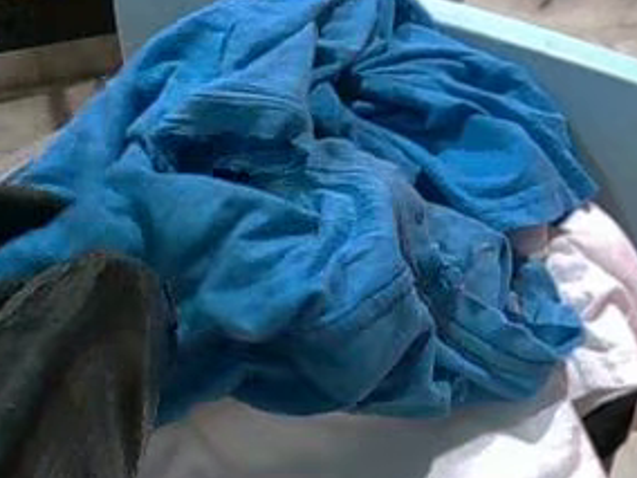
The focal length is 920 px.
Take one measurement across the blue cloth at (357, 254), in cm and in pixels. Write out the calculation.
True span: about 21.6 cm
Endpoints: (109, 84), (544, 382)
Apparent span = sqrt((544 - 109)^2 + (382 - 84)^2) = 527 px
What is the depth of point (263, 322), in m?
0.30
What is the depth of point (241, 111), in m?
0.33
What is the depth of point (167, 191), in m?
0.32
